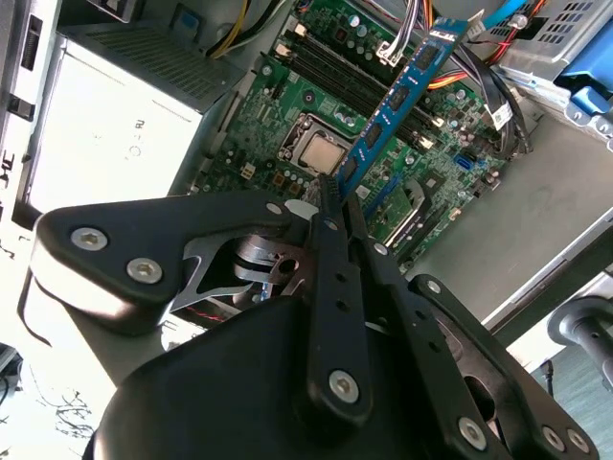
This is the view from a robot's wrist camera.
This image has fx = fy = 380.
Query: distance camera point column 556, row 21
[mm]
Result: roughly 229 mm
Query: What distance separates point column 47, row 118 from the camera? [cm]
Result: roughly 21.4 cm
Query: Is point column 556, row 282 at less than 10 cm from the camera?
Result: nope
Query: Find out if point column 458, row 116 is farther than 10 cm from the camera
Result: yep
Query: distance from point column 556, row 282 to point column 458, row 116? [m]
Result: roughly 0.169 m
